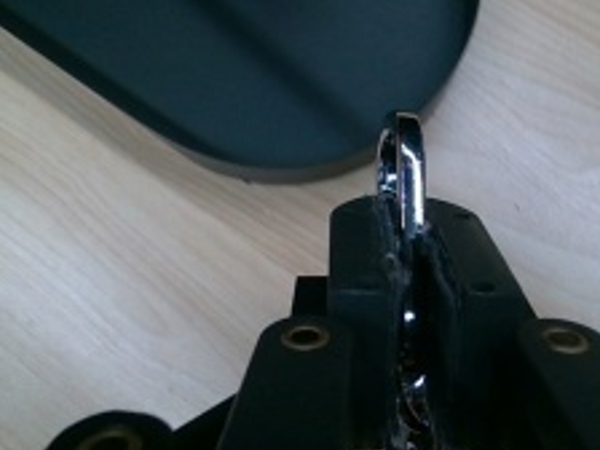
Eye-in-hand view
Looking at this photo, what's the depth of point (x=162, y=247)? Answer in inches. 9.4 in
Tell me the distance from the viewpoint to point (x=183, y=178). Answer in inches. 9.5 in
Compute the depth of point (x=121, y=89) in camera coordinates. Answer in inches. 9.8 in
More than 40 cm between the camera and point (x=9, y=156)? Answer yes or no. No
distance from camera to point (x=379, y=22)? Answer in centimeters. 24.1 cm
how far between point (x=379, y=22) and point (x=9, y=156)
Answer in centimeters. 16.3 cm
